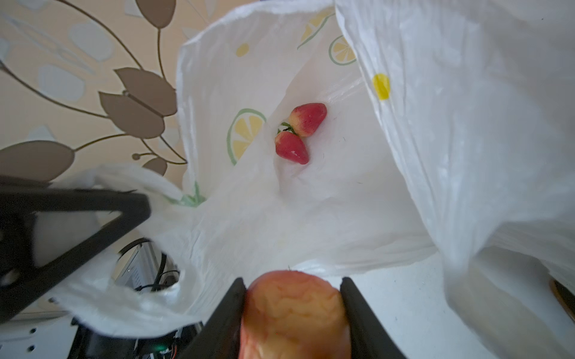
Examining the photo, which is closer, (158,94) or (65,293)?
(65,293)

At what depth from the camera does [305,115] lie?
1.216 feet

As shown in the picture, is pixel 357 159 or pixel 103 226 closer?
pixel 103 226

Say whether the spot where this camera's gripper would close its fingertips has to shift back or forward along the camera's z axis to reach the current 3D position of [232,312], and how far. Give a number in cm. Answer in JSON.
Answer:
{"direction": "back", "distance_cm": 2.2}

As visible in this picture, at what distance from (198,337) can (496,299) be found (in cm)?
26.7

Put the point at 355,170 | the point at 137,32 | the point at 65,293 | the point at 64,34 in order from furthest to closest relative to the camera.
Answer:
the point at 137,32, the point at 64,34, the point at 355,170, the point at 65,293

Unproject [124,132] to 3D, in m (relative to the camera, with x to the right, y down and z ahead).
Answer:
(-0.410, -0.094, 0.486)

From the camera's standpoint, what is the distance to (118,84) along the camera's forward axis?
1.475 feet

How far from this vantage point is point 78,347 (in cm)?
26.2

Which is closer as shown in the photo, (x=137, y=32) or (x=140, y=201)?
(x=140, y=201)

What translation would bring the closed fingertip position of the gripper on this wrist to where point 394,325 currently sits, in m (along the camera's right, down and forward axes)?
(0.113, 0.107, 0.130)

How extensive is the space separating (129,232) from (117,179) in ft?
0.117

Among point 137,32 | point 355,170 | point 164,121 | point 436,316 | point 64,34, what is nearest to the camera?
point 436,316

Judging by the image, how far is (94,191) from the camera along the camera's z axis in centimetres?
12.6

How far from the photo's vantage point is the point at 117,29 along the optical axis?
1.379 feet

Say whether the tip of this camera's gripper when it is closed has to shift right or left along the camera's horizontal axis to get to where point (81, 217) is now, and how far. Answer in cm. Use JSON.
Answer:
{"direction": "left", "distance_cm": 13.3}

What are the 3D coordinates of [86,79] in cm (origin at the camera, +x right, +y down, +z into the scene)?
(-42.9, -18.5, 41.5)

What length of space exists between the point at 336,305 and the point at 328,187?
10.25 inches

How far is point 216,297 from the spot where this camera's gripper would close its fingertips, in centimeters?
12.9

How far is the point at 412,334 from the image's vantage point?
0.214 metres

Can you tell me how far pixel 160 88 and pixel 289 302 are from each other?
23.44 inches

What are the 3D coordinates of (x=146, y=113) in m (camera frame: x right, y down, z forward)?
(-0.369, -0.142, 0.502)

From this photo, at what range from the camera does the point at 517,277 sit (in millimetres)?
191

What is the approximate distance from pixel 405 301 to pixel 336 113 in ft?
0.961

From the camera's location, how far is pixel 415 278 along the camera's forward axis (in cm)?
23.1

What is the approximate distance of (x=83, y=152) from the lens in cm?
45.1

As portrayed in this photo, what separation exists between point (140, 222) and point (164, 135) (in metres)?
0.490
